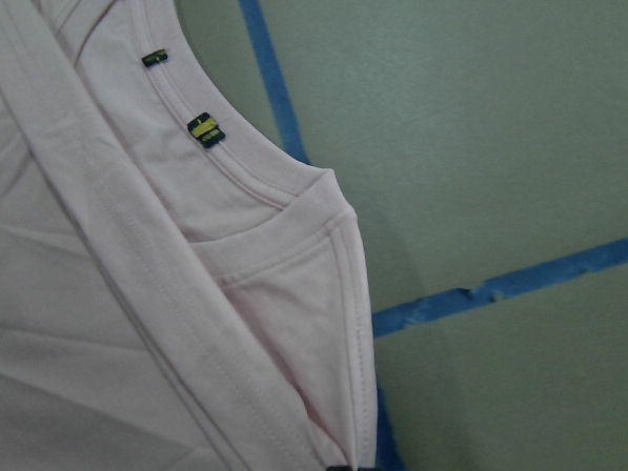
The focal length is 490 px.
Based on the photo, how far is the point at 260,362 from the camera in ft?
0.61

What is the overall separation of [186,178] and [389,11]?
0.13 m

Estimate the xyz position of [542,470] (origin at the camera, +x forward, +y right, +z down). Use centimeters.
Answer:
(17.9, 8.4, 8.6)

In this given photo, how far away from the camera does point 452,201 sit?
0.700 ft

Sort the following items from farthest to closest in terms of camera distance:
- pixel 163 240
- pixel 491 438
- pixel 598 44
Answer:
1. pixel 598 44
2. pixel 163 240
3. pixel 491 438

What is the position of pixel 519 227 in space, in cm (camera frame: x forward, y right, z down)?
(20.8, 8.8, -0.3)

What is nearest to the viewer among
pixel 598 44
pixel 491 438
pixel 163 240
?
pixel 491 438

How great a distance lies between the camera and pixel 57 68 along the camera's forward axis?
236 mm

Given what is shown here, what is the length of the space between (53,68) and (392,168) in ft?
0.56

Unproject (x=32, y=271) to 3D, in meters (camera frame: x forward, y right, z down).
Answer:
(0.207, -0.120, 0.016)

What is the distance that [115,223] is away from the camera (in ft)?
0.68

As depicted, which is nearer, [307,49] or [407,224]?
[407,224]

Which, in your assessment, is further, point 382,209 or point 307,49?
point 307,49

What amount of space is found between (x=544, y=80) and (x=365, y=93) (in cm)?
8.5

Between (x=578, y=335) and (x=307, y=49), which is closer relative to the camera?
(x=578, y=335)

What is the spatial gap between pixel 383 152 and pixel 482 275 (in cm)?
6.9

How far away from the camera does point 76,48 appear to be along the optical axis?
0.24 meters

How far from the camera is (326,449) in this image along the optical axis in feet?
0.57

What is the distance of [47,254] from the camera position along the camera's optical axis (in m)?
0.21

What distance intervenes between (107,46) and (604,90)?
0.792ft

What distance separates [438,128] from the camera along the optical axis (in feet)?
0.74

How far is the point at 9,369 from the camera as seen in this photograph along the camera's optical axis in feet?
0.64

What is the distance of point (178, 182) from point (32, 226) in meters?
0.07
